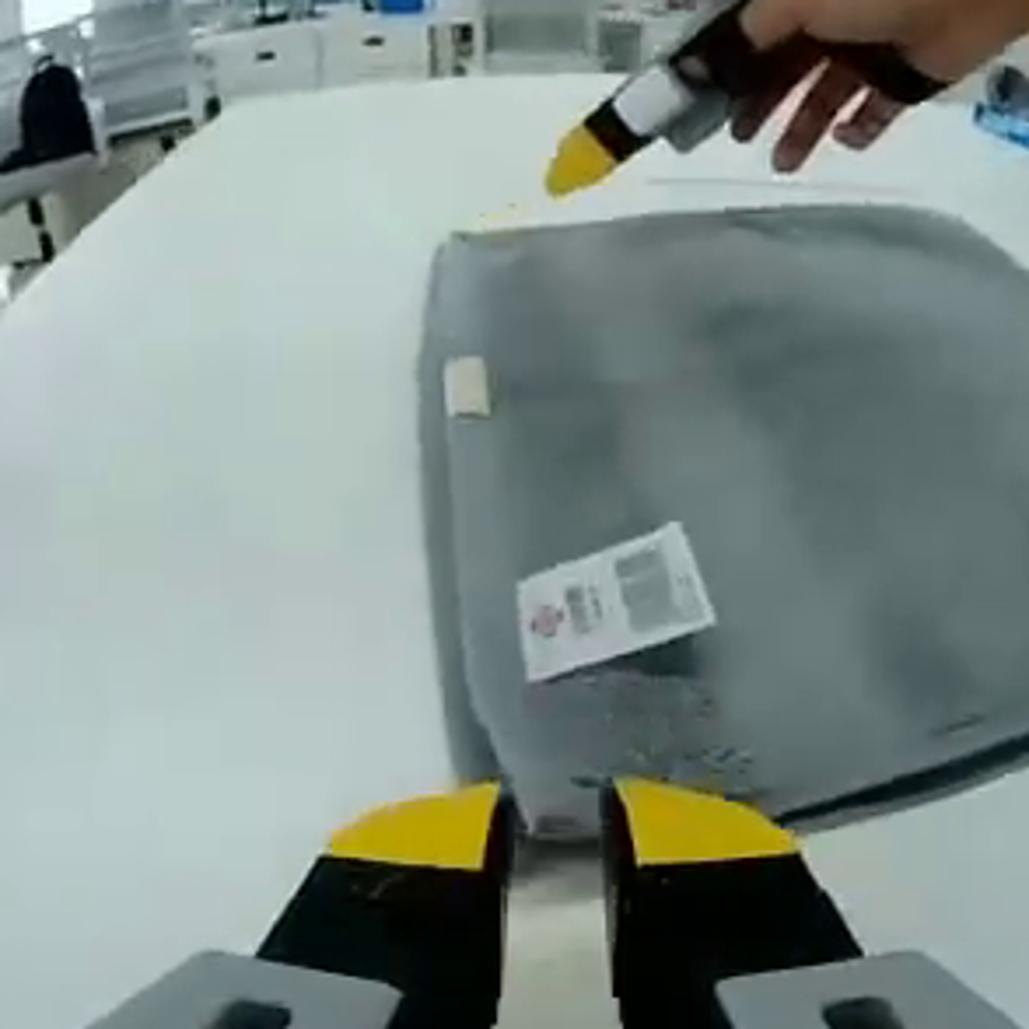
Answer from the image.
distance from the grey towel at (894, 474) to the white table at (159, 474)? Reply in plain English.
Approximately 26.8 centimeters.
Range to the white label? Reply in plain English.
It's 19.9 centimeters away.
